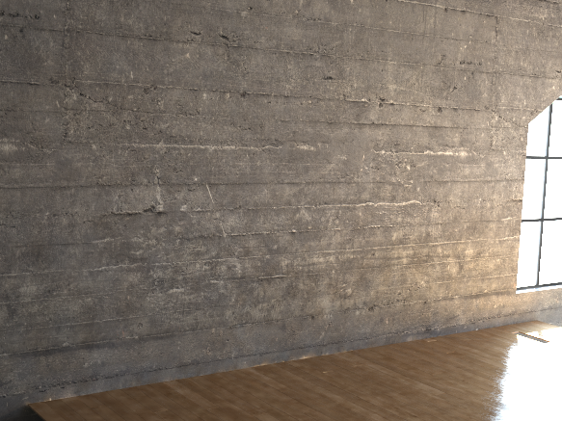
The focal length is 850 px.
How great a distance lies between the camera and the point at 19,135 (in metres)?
3.67

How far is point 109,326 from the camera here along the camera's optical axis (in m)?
4.10

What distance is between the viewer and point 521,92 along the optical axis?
578 cm

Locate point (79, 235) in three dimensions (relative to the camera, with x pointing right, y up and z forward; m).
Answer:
(-0.93, -0.12, 3.93)

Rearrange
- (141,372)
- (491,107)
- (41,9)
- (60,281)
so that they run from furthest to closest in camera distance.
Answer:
1. (491,107)
2. (141,372)
3. (60,281)
4. (41,9)

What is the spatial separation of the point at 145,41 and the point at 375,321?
89.1 inches

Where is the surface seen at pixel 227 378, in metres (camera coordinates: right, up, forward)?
(-0.28, -0.86, 4.48)

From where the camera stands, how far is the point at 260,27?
14.4 feet

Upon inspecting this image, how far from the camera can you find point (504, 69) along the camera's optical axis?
5.65 m

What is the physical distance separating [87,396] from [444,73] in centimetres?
287

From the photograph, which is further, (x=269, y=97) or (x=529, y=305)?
(x=529, y=305)

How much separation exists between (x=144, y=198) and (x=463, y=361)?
7.13ft

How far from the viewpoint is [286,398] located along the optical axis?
4.26m

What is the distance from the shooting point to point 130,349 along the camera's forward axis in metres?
4.20

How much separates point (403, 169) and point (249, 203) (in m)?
1.15

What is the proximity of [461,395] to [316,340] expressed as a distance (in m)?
0.86

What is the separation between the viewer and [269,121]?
4514 millimetres

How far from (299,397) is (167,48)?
1823 millimetres

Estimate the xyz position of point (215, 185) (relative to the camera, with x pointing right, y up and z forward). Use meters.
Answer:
(-0.34, 0.13, 4.36)

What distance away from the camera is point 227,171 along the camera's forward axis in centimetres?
439

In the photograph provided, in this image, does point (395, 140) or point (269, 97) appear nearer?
point (269, 97)

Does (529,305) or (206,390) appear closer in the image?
(206,390)

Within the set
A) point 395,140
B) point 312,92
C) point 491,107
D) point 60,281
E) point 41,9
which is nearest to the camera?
point 41,9
